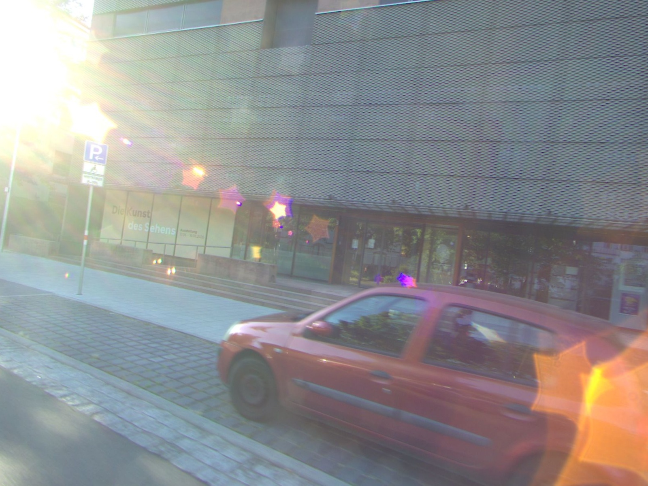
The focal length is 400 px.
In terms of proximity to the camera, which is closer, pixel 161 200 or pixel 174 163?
pixel 174 163

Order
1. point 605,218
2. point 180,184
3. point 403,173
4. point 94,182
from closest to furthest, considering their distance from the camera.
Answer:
point 94,182, point 605,218, point 403,173, point 180,184

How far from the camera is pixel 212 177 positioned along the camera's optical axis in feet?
51.6

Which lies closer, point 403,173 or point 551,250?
point 403,173

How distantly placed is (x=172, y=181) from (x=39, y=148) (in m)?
8.97

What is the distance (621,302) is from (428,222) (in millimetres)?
5817

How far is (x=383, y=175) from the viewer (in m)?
13.1

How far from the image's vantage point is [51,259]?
15.3 metres

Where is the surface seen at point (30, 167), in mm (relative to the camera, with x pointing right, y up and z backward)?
(-14812, 3685, -20250)

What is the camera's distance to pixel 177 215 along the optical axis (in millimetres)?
17382

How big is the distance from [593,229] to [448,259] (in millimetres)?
4175

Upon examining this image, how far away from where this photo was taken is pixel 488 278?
40.7ft

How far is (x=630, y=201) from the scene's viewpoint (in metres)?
10.5

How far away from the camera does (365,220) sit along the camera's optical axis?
14065 millimetres

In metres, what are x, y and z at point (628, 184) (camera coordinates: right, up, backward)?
(8.53, 1.58, -11.23)

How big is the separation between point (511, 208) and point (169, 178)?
12.9 meters

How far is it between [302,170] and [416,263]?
5.09m

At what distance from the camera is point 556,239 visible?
68.5ft

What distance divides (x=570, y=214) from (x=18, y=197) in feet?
93.1

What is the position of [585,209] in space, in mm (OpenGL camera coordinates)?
(7089, 858, -10870)

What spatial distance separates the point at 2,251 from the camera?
16189mm

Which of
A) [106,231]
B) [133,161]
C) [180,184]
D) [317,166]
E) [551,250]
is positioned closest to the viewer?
[317,166]

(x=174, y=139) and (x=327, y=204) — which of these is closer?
(x=327, y=204)
